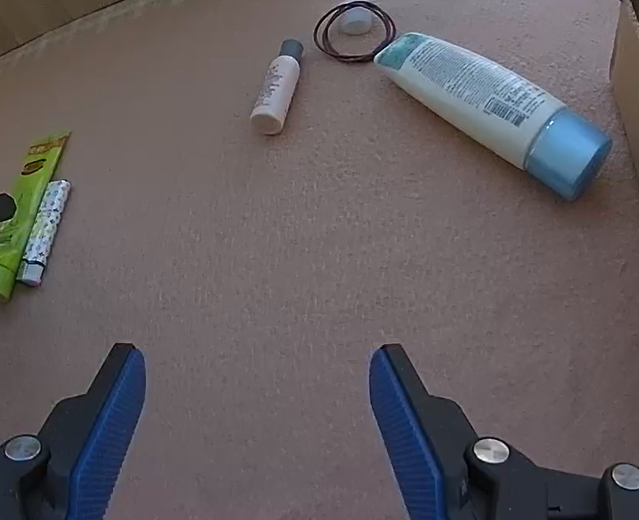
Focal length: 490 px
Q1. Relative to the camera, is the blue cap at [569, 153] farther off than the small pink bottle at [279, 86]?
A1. no

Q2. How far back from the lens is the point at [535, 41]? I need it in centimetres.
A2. around 26.0cm

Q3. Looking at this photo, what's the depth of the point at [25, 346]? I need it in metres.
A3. around 0.271m

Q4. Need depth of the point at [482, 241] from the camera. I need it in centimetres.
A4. around 22.1cm

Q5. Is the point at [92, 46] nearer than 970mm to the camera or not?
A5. yes

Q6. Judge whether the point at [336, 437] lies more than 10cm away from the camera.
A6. yes

